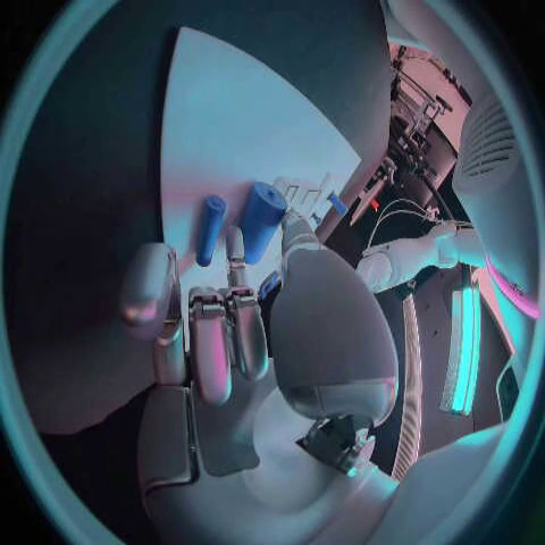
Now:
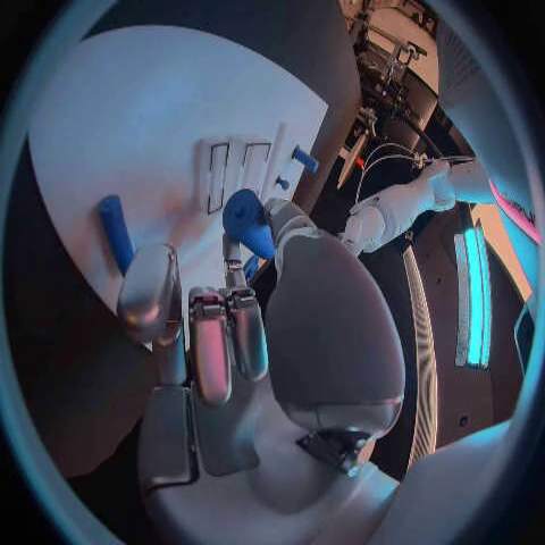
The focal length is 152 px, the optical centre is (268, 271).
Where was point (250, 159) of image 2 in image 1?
[307, 200]
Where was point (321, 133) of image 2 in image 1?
[351, 180]
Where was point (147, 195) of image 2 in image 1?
[236, 206]
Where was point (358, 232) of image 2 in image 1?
[367, 273]
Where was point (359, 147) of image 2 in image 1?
[376, 190]
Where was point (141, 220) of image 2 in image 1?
[224, 223]
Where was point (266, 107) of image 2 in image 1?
[323, 161]
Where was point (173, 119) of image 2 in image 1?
[271, 157]
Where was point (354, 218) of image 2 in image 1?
[366, 260]
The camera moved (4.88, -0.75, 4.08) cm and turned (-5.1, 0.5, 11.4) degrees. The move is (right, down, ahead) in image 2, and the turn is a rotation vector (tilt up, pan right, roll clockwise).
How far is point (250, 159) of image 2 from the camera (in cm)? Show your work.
Same point in image 1: (307, 200)
Lens distortion: too large to triangulate
Estimated depth ≈ 13.5 cm
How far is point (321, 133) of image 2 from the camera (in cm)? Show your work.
Same point in image 1: (351, 180)
Lens distortion: too large to triangulate
Estimated depth ≈ 28.5 cm
